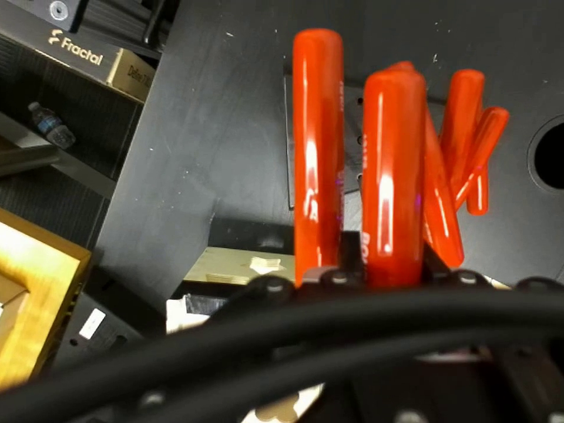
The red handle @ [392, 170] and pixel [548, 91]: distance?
about 16.4 in

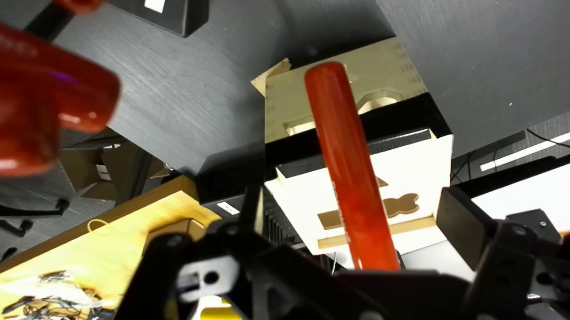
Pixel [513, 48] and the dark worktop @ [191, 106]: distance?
about 14.0 in

